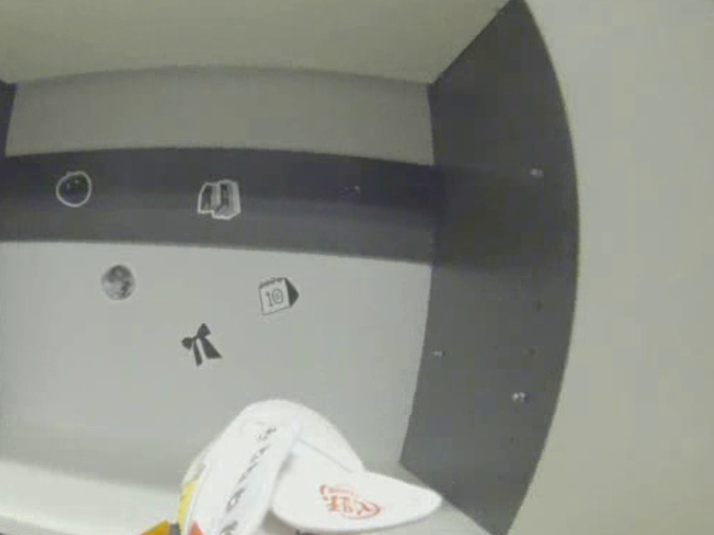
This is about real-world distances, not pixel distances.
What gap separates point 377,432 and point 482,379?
0.602 ft

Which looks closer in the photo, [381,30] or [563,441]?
[563,441]

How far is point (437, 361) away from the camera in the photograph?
0.433 meters

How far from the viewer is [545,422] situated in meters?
0.237

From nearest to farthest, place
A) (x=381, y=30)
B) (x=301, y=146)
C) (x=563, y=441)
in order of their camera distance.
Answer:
(x=563, y=441), (x=381, y=30), (x=301, y=146)

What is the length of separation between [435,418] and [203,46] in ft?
1.530

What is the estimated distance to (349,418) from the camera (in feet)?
1.514

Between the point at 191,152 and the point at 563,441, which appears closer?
the point at 563,441

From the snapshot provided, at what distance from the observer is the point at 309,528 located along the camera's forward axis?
3.98 inches

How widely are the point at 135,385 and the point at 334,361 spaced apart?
213 millimetres

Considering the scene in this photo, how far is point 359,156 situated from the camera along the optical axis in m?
0.476

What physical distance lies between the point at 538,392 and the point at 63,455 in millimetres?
382

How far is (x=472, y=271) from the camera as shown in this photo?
0.380 meters

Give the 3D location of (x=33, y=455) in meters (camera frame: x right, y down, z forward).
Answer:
(-0.265, 0.180, 0.285)

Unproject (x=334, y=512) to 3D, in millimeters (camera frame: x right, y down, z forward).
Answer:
(-1, 73, 108)

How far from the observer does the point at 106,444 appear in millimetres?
374

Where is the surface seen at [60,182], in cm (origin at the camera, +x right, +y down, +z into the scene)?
(-30.7, -12.0, 41.7)

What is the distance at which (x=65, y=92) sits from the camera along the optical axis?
42.4 cm

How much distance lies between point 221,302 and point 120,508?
0.259 m

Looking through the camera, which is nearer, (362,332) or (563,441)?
(563,441)

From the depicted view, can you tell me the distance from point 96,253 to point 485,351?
0.388 meters

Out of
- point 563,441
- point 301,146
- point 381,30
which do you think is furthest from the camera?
point 301,146

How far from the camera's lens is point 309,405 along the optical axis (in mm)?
455
